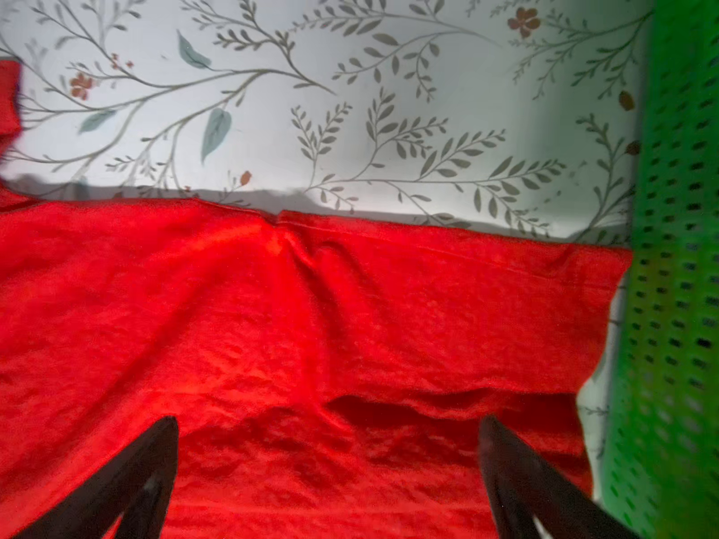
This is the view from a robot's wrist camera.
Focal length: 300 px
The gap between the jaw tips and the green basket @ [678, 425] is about 14 centimeters.
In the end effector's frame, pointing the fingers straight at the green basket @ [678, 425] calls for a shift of 14 centimeters to the right and 2 centimeters down.
